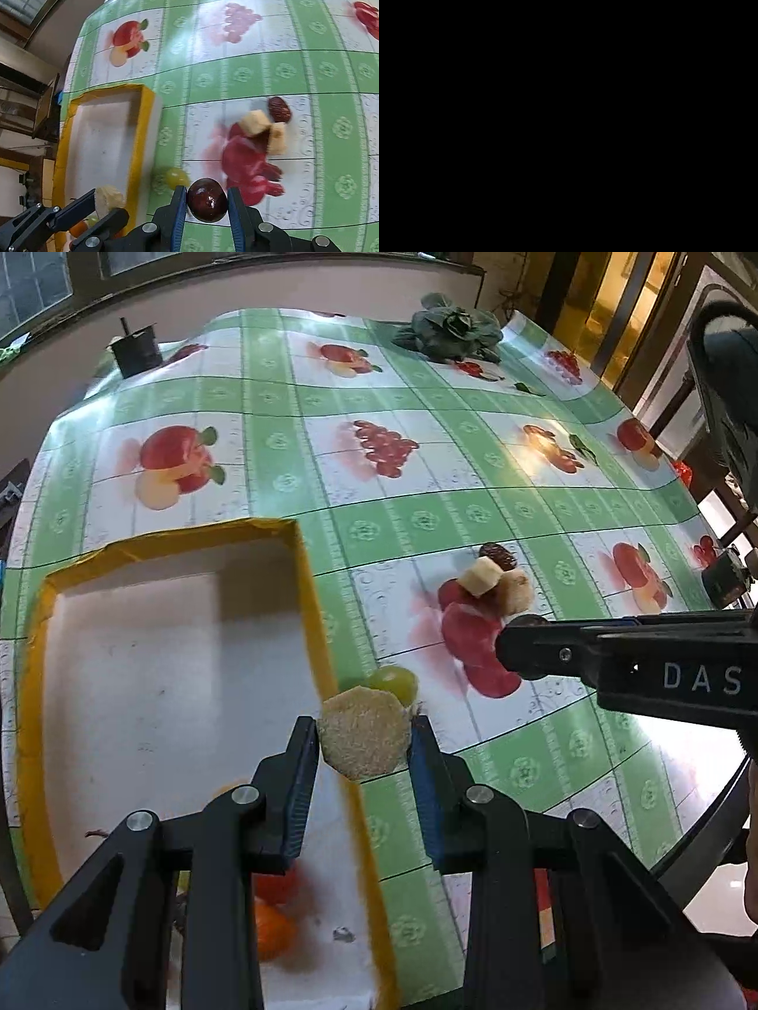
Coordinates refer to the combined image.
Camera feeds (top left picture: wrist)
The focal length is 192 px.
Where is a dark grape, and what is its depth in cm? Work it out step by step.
Pixel: (208, 199)
Edges: (189, 209), (224, 192)
Apparent size = √((224 - 189)² + (209 - 192)²) = 39 px
Physical size ≈ 2.3 cm
Distance = focal length · physical size / apparent size = 192 · 2.3 / 39 = 11.3 cm
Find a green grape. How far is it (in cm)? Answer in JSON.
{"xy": [174, 176], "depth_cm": 19.3}
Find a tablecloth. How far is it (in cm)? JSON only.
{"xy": [310, 74], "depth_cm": 17.9}
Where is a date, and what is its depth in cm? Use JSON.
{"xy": [278, 109], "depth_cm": 16.9}
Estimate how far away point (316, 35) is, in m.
0.184
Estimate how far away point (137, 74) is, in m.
0.275
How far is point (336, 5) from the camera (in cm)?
17.8
